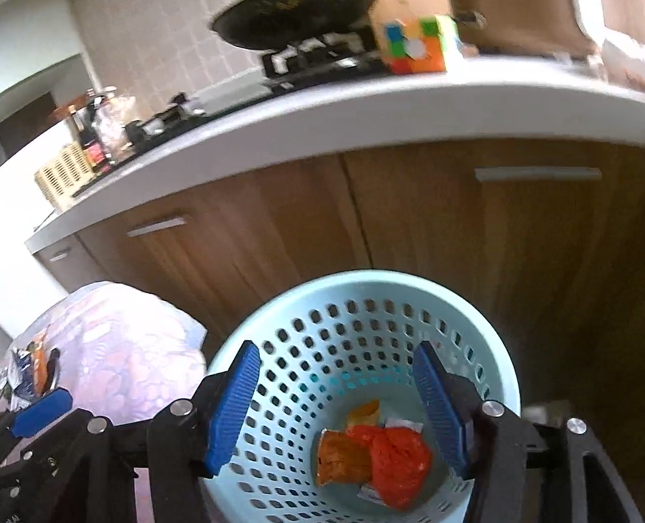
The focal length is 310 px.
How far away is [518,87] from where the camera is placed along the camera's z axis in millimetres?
181

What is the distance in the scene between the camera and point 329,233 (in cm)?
36.4

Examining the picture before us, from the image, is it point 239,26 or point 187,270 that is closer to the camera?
point 239,26

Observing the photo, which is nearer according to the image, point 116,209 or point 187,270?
point 116,209

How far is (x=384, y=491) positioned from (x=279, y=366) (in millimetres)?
197

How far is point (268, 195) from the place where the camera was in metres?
0.342

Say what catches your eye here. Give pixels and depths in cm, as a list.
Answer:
- light blue perforated basket [289, 512]: 21.2 cm
- orange wrapper [342, 460]: 33.5 cm
- crumpled red bag [397, 463]: 29.3 cm

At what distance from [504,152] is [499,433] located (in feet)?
0.866

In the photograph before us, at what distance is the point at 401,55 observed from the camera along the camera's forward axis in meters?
0.232

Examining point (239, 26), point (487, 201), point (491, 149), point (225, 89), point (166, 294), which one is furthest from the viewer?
point (225, 89)

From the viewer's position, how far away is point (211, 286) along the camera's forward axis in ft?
1.638

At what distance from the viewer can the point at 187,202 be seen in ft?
1.230

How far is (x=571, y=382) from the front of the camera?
17.73 inches

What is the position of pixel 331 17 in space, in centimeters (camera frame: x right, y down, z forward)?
(0.8, -36.1, 34.7)

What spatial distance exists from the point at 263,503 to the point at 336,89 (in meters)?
0.389

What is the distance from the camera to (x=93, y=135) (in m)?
0.765

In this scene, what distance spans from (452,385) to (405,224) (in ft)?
0.866

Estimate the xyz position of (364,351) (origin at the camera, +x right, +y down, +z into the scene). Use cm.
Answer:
(5.2, 11.2, 37.0)
